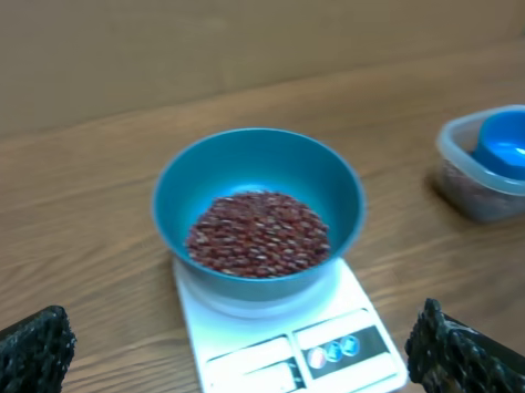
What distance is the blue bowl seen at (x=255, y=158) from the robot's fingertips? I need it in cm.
About 27.7 centimetres straight-line.
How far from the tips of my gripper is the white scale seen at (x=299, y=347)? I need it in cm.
It's 21.2 centimetres.
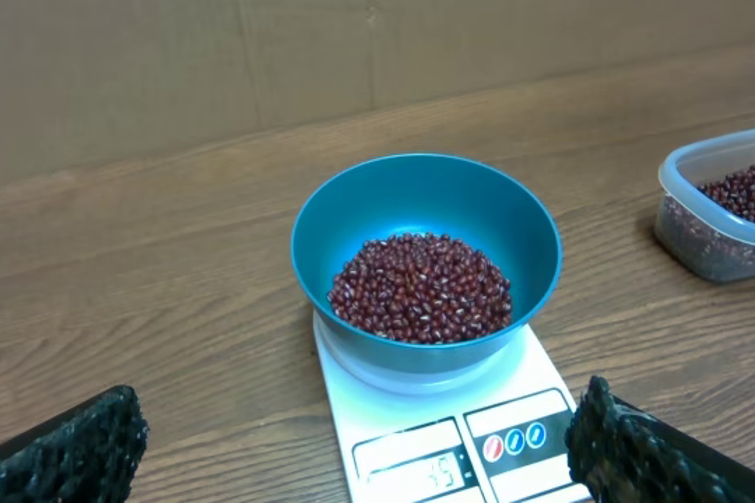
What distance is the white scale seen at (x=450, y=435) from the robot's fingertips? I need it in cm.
About 21.0 centimetres straight-line.
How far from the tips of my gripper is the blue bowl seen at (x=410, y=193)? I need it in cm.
It's 27.9 centimetres.
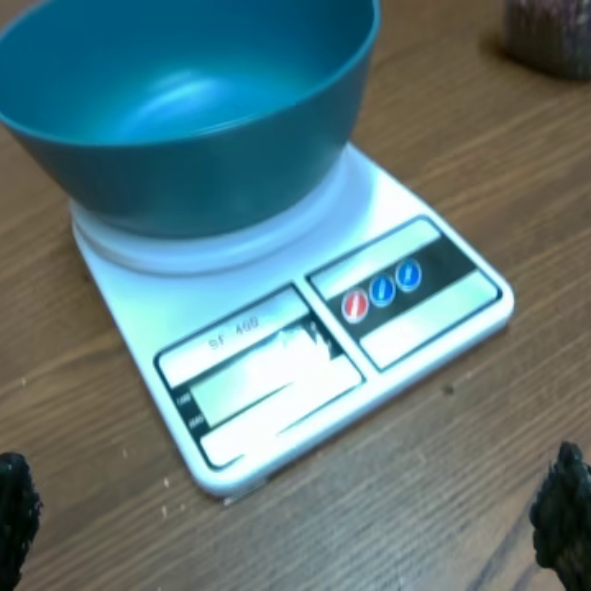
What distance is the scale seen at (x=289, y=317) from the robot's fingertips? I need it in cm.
About 13.4 centimetres straight-line.
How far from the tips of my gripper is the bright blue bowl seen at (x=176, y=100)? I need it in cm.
It's 25.8 centimetres.
